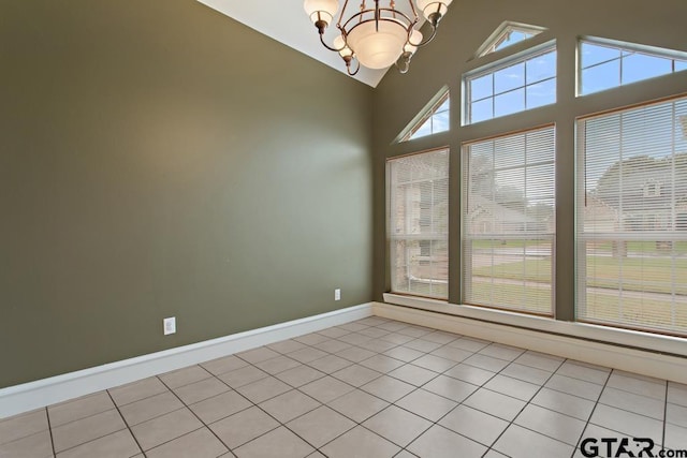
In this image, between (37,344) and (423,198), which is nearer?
(37,344)

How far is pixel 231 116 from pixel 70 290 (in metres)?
1.82

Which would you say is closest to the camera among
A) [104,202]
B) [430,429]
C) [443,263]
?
[430,429]

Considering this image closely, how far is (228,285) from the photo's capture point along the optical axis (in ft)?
9.59

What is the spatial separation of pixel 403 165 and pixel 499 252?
1.54m

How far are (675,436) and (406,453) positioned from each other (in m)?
1.46

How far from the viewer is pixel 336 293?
3871 millimetres

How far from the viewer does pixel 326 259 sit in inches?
148

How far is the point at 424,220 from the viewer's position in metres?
3.83

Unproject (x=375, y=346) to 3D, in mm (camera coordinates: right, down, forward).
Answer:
(306, 1140, 3131)

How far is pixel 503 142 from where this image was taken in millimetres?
3182

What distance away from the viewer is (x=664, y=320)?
242 cm

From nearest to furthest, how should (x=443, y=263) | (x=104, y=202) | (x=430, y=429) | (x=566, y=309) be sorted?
(x=430, y=429) → (x=104, y=202) → (x=566, y=309) → (x=443, y=263)

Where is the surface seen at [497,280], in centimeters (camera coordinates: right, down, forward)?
(154, 52, 325)

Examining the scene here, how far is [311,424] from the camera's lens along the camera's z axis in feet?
6.17

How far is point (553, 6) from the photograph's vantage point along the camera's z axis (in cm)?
287

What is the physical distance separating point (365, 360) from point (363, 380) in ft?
1.20

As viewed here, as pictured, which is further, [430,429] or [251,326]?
[251,326]

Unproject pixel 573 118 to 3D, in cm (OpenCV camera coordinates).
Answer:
(196, -94, 276)

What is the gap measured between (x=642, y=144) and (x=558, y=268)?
1134mm

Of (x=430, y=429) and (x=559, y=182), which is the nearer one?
(x=430, y=429)

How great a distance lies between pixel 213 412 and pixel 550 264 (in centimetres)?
294

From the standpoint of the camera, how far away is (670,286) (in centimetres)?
239
